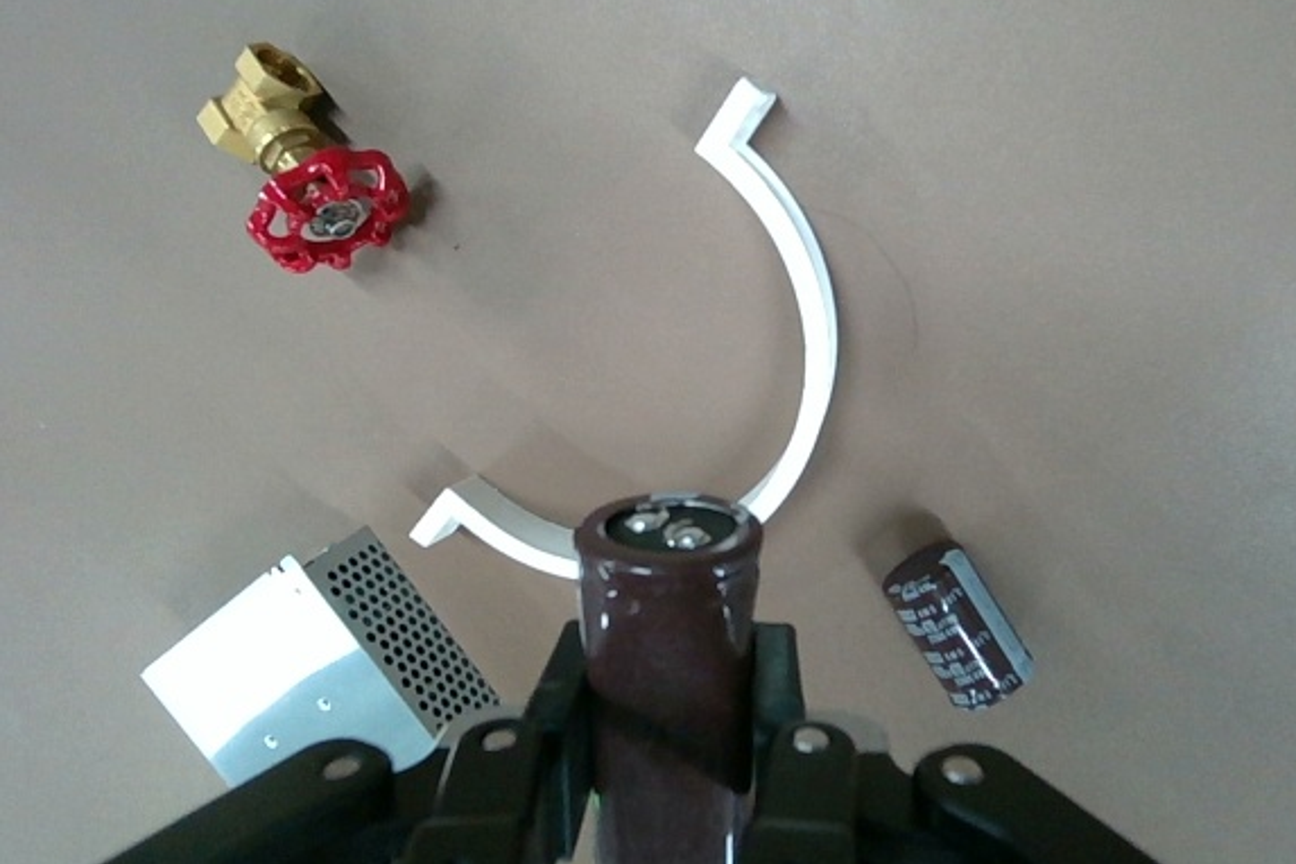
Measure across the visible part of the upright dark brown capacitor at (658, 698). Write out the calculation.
True span ≈ 2.4 cm
Opposite edges: (595, 698), (749, 698)
Span in pixels = 749 − 595 = 154 px
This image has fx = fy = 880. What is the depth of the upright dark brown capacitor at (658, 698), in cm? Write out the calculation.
Depth = focal length × true span ÷ span in pixels = 880 × 2.4 ÷ 154 = 13.7 cm
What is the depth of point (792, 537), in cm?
30.8
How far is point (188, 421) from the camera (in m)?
0.35
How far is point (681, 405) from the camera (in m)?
0.31
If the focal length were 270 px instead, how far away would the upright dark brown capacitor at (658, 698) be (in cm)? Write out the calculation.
Depth = focal length × true span ÷ span in pixels = 270 × 2.4 ÷ 154 = 4.2 cm
